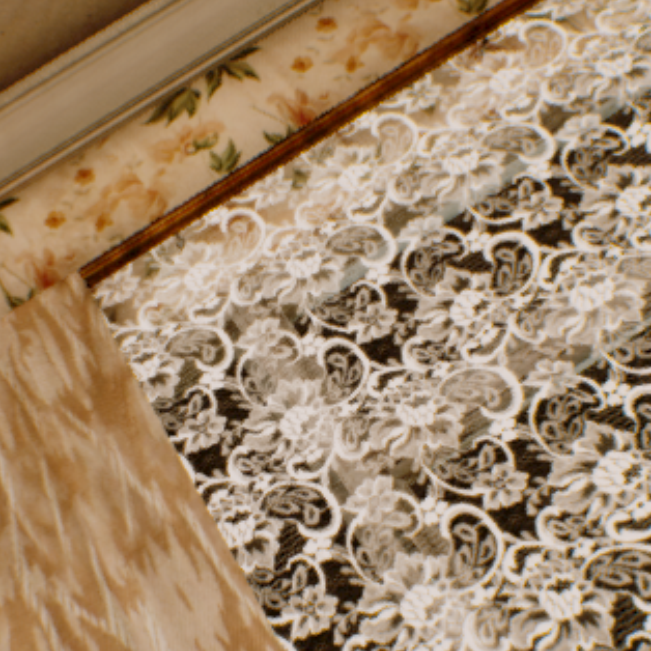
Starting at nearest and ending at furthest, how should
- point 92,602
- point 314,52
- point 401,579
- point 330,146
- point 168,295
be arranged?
point 92,602 < point 401,579 < point 168,295 < point 330,146 < point 314,52

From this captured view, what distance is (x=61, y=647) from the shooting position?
121 cm

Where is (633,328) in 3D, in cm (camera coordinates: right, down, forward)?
(70, 2, 157)

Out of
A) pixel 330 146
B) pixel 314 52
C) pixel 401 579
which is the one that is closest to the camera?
pixel 401 579

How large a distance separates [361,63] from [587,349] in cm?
99

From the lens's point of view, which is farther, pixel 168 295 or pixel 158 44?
pixel 158 44

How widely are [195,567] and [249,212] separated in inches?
36.0

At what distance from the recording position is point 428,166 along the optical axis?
1795mm

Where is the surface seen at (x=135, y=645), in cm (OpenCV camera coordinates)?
(-37, 62, 120)

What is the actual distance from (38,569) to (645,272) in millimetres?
1488

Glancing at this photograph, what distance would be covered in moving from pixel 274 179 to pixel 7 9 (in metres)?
0.81

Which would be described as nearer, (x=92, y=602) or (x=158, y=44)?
(x=92, y=602)

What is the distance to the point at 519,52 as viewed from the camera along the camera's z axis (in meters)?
1.86

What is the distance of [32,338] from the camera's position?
153 cm

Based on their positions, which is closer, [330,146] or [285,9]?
[330,146]

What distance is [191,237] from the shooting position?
5.70 ft

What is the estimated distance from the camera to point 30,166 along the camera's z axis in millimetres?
1874

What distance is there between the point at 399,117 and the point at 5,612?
1.50 m

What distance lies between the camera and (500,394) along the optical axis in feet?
5.01

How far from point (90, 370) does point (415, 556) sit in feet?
2.69

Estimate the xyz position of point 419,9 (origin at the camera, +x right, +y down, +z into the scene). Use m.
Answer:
(0.26, -0.87, 1.98)

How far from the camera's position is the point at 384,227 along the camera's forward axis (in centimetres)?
177

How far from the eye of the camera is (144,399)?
4.65 feet
